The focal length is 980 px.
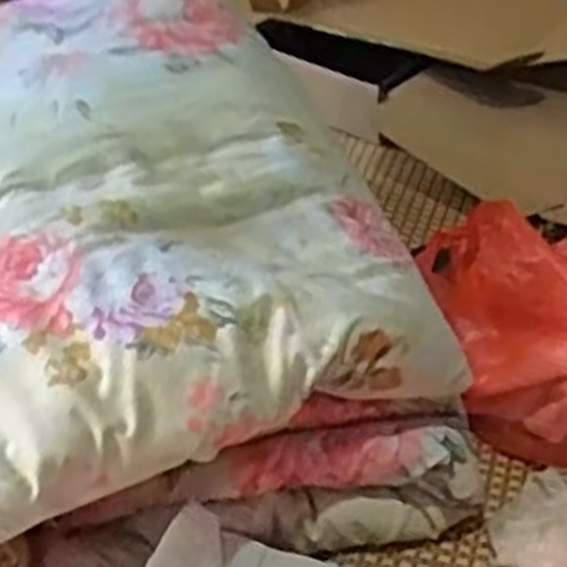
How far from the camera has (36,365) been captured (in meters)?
0.654

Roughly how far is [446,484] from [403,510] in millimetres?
42

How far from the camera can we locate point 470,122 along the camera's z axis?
121.1 centimetres

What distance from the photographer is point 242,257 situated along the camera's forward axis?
718 millimetres

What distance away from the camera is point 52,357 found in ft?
2.145

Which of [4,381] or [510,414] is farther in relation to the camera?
[510,414]

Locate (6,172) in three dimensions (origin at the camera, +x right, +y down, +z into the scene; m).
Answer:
(-0.211, -0.084, 0.754)

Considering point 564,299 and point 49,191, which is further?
point 564,299

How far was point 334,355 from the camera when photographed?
2.183 ft

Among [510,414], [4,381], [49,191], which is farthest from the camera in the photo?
[510,414]

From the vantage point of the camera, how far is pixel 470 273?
89.1cm

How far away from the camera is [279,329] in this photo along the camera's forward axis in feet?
2.196

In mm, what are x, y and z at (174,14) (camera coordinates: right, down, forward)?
(-99, -242, 905)

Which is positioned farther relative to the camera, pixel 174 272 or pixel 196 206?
pixel 196 206

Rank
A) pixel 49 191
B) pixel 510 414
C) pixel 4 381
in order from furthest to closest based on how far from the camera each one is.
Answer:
1. pixel 510 414
2. pixel 49 191
3. pixel 4 381

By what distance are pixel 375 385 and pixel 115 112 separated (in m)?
0.306

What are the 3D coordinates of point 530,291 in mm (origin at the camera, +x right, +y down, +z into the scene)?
(221, 8, 873)

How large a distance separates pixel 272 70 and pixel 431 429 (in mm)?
361

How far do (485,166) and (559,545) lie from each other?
25.59 inches

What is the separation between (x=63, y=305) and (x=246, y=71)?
0.295 metres

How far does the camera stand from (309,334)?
66.7 cm

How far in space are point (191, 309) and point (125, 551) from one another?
0.668ft

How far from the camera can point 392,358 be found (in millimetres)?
691
